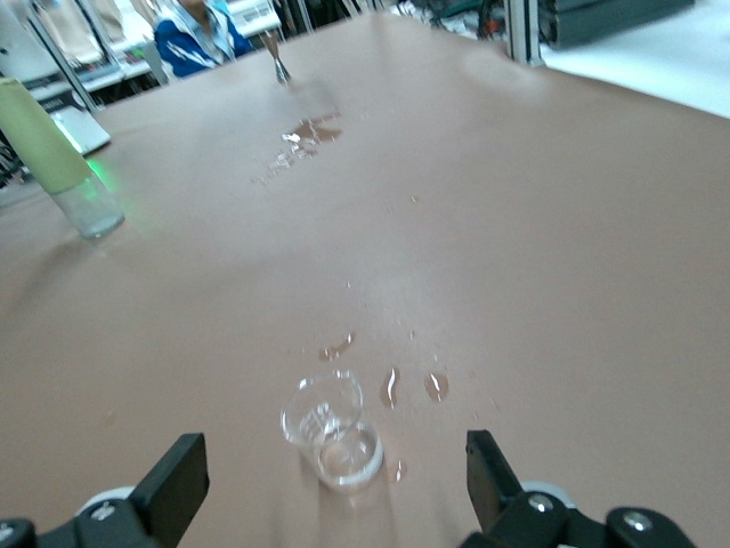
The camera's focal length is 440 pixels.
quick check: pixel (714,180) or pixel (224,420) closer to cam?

Pixel (224,420).

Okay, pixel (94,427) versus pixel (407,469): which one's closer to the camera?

Pixel (407,469).

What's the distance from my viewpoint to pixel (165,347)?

~17.0in.

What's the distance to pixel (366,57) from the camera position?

~44.8in.

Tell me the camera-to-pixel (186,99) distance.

~53.5in.

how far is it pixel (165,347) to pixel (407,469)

~11.0in.

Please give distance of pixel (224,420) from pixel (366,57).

~41.3in.

